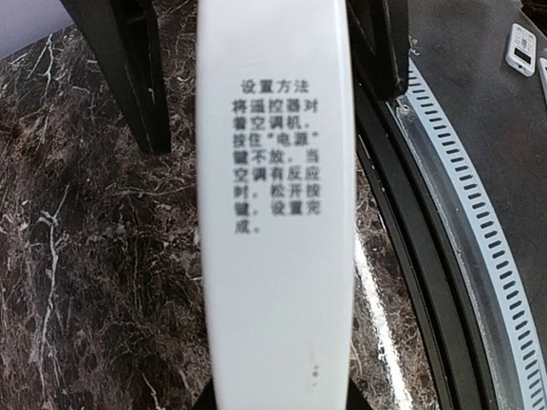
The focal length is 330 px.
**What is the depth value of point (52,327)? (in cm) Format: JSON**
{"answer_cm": 25.5}

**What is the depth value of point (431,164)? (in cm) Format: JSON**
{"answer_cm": 30.9}

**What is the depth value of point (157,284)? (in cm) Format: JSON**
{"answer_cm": 27.3}

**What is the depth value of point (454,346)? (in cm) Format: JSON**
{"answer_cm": 24.0}

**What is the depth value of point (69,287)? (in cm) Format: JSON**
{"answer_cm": 27.1}

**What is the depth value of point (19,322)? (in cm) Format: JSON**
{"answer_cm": 25.5}

